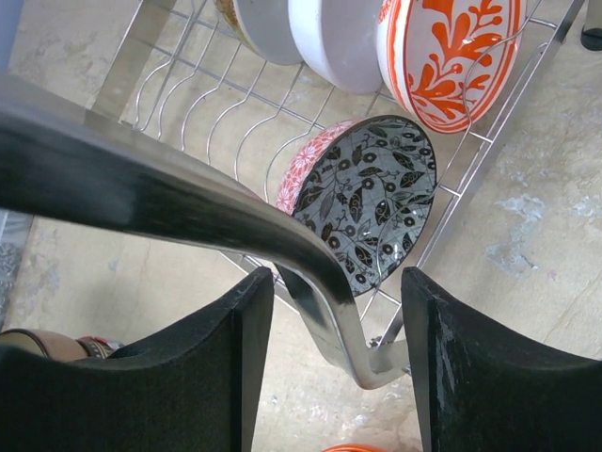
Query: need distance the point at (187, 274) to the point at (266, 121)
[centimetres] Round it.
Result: 17
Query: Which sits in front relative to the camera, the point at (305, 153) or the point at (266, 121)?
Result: point at (305, 153)
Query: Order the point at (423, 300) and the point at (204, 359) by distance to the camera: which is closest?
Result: point at (204, 359)
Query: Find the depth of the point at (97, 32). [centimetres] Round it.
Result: 58
